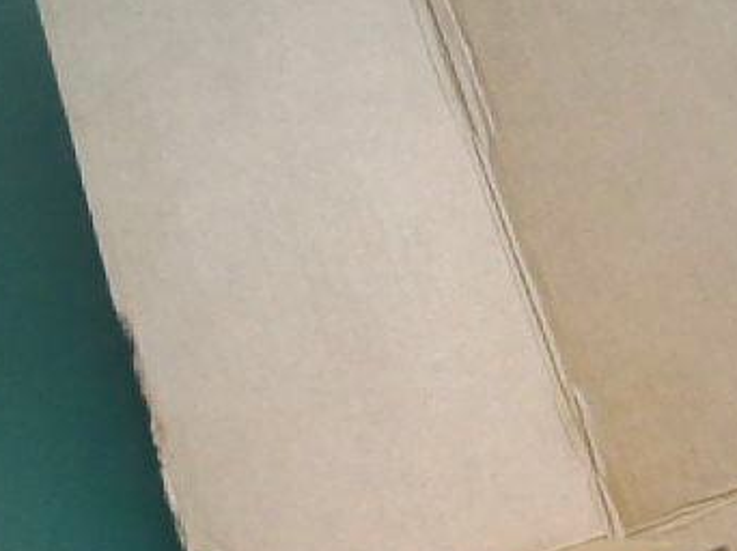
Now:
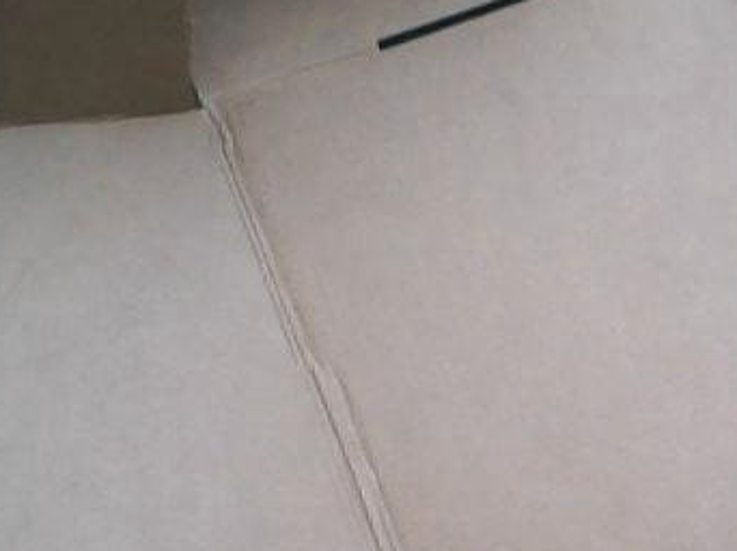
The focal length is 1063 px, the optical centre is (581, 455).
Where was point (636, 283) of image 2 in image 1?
[717, 57]
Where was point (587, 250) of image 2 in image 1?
[669, 35]
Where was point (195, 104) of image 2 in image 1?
out of view
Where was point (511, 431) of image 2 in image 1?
[597, 165]
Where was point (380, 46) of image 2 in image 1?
out of view
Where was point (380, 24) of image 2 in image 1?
out of view
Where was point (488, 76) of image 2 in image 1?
out of view
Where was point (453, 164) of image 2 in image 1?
out of view
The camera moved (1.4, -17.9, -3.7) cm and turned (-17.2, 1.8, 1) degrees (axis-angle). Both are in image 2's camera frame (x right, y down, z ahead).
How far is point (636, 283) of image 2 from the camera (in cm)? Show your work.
In image 1: (717, 57)
Lens distortion: small
With the camera's turn undone = (717, 57) rotated by (17.2, -1.8, -1) degrees = (693, -367)
Shift in y = -367 - 283 = -650 px
Pixels from centre = -367 - 455 = -822 px
Depth = (focal length × move down - pixels from centre × move ahead) / shift = (1063 × (-17.9) - (-822) × (-3.7)) / (-650) = (-19027.7 - 3041.4) / (-650) = -22069.1 / (-650) = 34.0 cm
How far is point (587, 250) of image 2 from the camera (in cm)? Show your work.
In image 1: (669, 35)
Lens distortion: small
With the camera's turn undone = (669, 35) rotated by (17.2, -1.8, -1) degrees = (637, -398)
Shift in y = -398 - 250 = -648 px
Pixels from centre = -398 - 455 = -853 px
Depth = (focal length × move down - pixels from centre × move ahead) / shift = (1063 × (-17.9) - (-853) × (-3.7)) / (-648) = (-19027.7 - 3156.1) / (-648) = -22183.8 / (-648) = 34.2 cm
